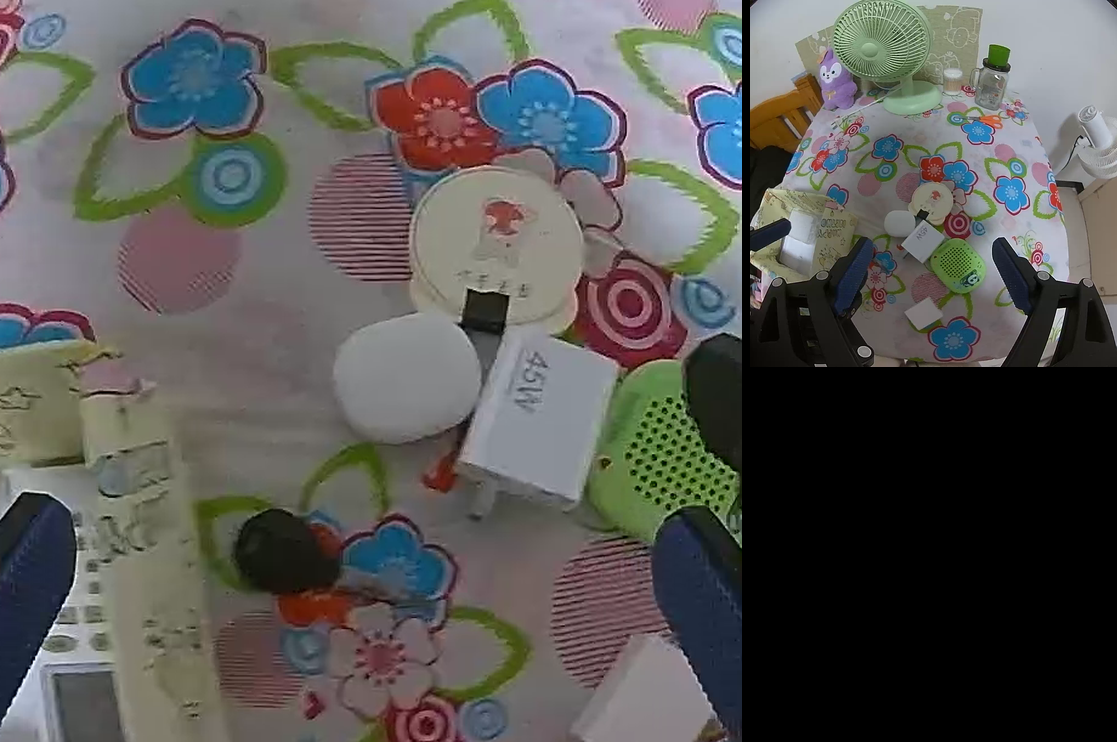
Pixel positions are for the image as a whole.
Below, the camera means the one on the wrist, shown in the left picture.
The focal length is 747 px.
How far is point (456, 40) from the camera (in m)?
0.364
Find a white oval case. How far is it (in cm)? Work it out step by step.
Pixel: (406, 376)
Edges: (335, 400), (477, 358)
Size in the image = sqrt((477 - 335)**2 + (400 - 358)**2) = 148 px
Real size ~ 5.6 cm
Distance from the camera = focal length * real size / size in the image = 747 * 5.6 / 148 = 28.3 cm
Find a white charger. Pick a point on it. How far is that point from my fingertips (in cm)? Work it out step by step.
Where the fingertips would meet: at (357, 488), depth ~ 13.1 cm
White charger: at (535, 419), depth ~ 25.9 cm
Ahead = object depth - fingertip depth = 25.9 - 13.1 = 12.8 cm
Right of the fingertips ~ 6.3 cm
Down from the fingertips ~ 1.0 cm
Distance = sqrt(ahead**2 + right**2 + down**2) = sqrt(12.8**2 + 6.3**2 + 1.0**2) = 14.3 cm
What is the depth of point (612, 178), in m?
0.329
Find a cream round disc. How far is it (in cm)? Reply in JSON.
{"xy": [498, 236], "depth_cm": 30.8}
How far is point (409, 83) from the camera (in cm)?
35.3
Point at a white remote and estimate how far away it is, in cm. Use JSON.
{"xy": [84, 716], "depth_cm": 21.5}
